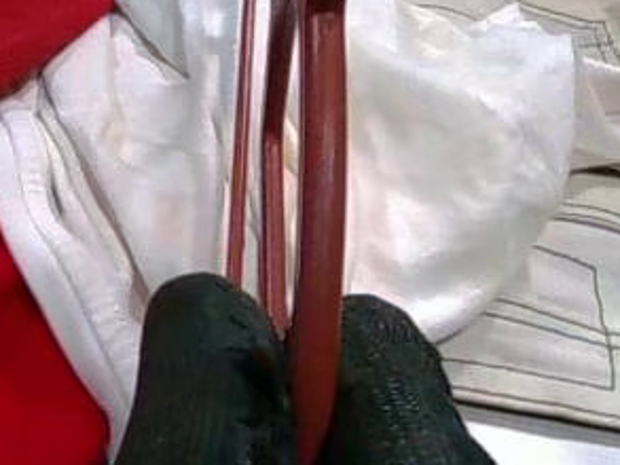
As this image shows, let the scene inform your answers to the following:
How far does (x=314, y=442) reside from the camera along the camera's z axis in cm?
7.0

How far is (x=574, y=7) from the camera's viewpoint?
1.437ft

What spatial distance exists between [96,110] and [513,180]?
12.2cm

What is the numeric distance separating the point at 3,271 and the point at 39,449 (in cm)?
4.8

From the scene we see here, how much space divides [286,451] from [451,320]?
175 mm

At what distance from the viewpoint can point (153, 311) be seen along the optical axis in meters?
0.08

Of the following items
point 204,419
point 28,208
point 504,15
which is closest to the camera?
point 204,419

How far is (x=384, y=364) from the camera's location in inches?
2.91

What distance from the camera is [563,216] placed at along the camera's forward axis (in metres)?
0.30

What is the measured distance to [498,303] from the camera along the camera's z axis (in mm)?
258

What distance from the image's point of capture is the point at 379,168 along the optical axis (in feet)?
0.83

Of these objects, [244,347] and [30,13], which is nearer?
[244,347]

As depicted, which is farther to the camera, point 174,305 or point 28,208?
point 28,208

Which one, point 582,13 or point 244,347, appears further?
point 582,13

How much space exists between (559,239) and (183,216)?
0.13 m

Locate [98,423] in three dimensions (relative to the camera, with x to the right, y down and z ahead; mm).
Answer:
(-47, 43, 187)

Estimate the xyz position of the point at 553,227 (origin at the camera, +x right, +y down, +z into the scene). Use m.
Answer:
(0.078, -0.001, 0.291)

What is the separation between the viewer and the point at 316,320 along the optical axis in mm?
71

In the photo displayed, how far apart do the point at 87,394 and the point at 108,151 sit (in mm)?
71

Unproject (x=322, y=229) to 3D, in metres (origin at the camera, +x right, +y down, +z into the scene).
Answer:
(0.001, 0.000, 0.071)

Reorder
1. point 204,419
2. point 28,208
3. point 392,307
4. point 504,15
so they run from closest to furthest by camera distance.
point 204,419 → point 392,307 → point 28,208 → point 504,15

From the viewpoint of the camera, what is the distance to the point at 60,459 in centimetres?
17.7
